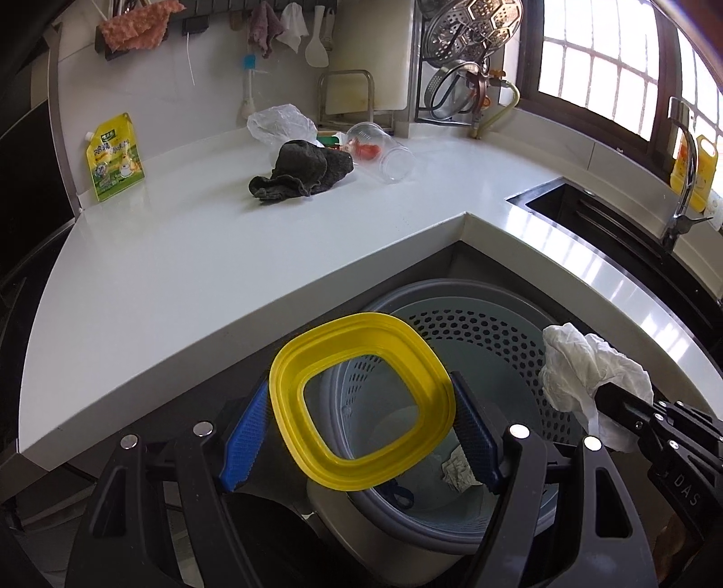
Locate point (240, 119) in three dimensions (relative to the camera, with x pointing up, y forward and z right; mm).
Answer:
(455, 528, -301)

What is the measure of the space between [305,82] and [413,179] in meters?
0.524

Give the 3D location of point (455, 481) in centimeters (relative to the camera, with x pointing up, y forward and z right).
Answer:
(-27.6, 34.7, 14.5)

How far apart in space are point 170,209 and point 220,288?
0.215 m

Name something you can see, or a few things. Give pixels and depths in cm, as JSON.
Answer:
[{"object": "bin", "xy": [475, 326], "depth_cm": 32.4}]

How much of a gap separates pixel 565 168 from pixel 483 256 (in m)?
0.581

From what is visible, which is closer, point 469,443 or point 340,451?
point 469,443

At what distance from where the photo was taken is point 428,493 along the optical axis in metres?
0.343

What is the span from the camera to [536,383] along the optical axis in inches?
11.13

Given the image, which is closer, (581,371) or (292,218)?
(581,371)

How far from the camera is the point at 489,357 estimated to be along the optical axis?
334 millimetres

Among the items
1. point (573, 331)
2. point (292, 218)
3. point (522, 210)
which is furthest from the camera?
point (522, 210)

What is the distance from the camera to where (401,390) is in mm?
396

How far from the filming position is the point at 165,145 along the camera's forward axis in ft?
1.449

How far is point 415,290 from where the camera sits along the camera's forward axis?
0.280m

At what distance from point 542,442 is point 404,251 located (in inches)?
7.74

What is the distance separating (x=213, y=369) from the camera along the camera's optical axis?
6.49 inches

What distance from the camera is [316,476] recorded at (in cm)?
8.9
